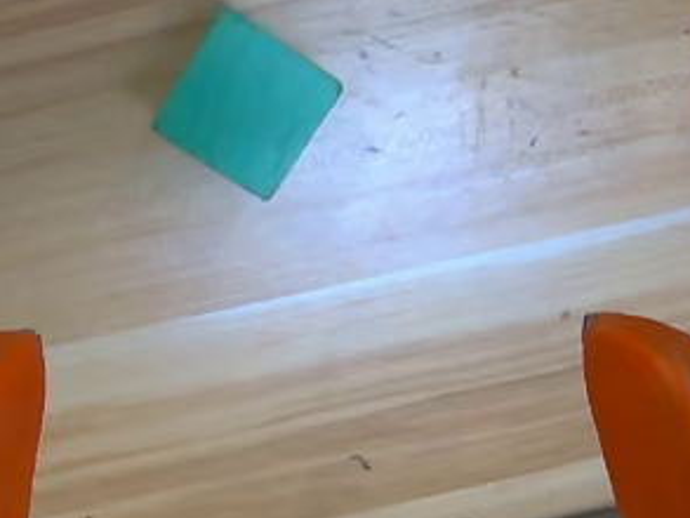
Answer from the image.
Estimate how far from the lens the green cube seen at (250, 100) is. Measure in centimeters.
approx. 26.1 centimeters
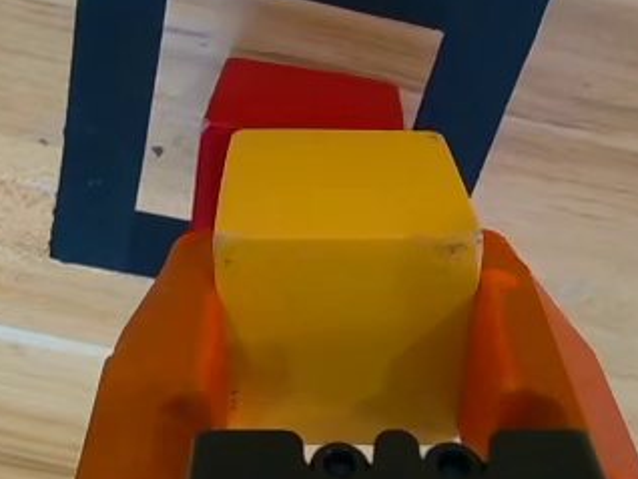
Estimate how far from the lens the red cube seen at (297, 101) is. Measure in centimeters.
approx. 16.5 centimeters
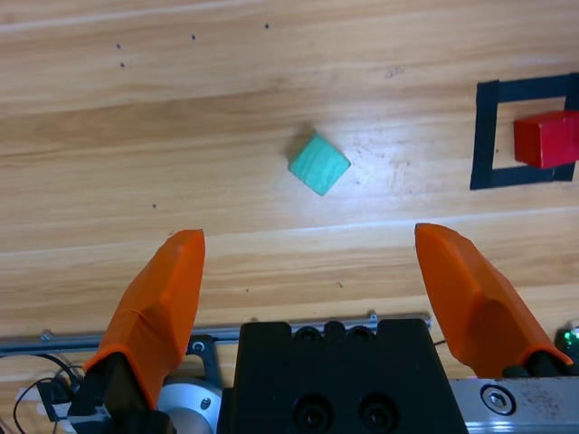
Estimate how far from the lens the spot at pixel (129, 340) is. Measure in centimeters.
approx. 8.9 centimeters
